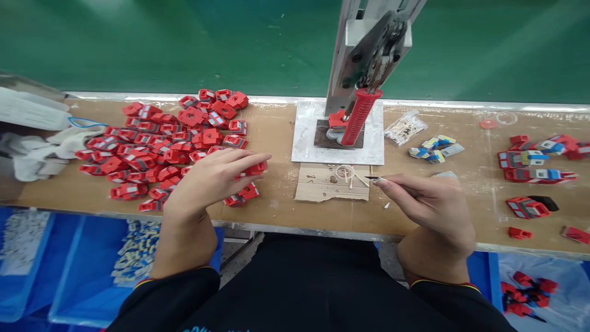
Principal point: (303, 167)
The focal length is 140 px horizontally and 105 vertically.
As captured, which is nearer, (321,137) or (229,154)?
(229,154)

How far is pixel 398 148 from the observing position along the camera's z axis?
327 mm

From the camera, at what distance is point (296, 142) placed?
0.33 meters

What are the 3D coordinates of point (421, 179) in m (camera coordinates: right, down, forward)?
(0.130, 0.018, 0.159)

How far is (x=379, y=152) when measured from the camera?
312 mm

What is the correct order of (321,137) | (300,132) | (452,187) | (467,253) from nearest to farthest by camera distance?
1. (452,187)
2. (467,253)
3. (321,137)
4. (300,132)

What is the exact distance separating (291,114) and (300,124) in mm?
49

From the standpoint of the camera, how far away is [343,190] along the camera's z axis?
31.4cm

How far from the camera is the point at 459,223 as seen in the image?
15.5 centimetres

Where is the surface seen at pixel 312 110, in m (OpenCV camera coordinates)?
(0.023, -0.176, 0.340)

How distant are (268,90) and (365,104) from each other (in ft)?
1.11

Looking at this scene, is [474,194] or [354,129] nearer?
[354,129]

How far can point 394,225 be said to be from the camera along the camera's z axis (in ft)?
0.99

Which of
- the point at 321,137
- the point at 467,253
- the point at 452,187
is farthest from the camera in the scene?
the point at 321,137

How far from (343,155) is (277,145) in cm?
15.9

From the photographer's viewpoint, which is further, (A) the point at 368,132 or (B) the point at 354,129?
(A) the point at 368,132

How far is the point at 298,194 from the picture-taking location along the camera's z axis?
1.034 feet

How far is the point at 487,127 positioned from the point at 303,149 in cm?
42.2

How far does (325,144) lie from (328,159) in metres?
0.04

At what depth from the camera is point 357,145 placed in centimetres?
28.6

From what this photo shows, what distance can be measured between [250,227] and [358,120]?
34.6 cm

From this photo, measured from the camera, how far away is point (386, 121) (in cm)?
34.1

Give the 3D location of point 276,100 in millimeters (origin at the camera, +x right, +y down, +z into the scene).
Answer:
(-69, -227, 369)
